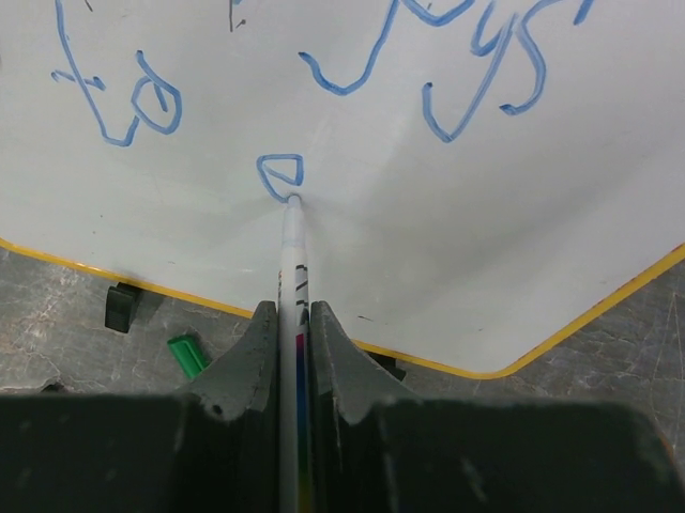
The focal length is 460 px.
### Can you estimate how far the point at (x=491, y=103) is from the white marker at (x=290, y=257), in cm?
8.1 cm

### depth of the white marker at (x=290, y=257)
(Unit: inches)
6.2 in

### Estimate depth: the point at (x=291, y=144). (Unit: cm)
16.6 cm

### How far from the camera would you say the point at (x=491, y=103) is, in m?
0.149 m

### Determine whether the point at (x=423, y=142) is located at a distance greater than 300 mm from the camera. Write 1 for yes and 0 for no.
0

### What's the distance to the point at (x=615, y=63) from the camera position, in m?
0.137 m

